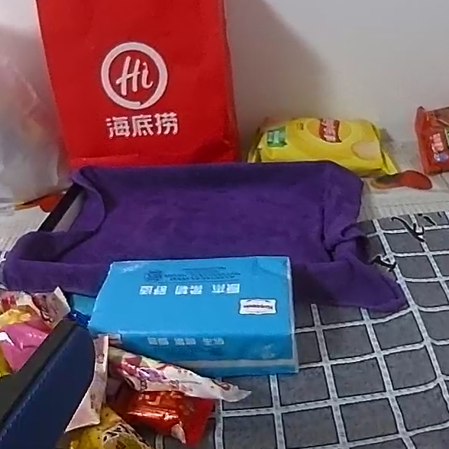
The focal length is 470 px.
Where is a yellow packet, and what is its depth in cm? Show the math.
Pixel: (303, 139)
Opposite edges: (259, 134), (385, 150)
Size in the image = √((385 - 259)² + (150 - 134)²) = 127 px
Real size ≈ 16.7 cm
Depth = focal length · real size / size in the image = 470 · 16.7 / 127 = 61.8 cm
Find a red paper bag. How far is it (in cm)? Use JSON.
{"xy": [137, 50], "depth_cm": 51.4}
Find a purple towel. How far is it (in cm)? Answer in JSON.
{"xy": [298, 211], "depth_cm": 53.4}
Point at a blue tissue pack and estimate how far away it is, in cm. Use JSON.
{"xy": [205, 314], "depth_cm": 32.7}
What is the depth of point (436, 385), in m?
0.325
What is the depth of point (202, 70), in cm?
52.9
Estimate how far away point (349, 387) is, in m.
0.331
